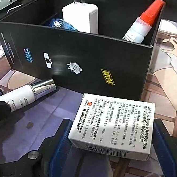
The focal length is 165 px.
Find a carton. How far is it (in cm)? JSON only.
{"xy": [114, 123], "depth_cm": 10.9}
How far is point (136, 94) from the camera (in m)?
0.137
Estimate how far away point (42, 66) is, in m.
0.161
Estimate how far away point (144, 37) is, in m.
0.192
